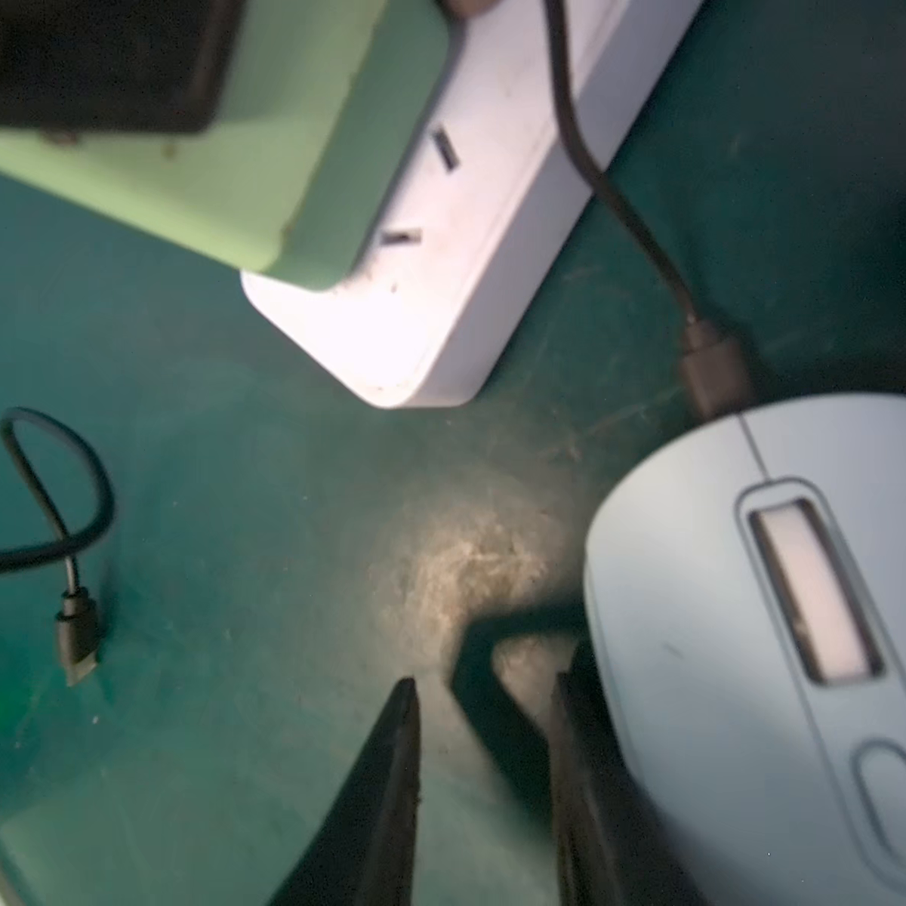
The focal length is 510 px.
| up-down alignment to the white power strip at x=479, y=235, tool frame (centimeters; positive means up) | 7.9 |
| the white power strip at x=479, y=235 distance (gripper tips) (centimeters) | 8.1 |
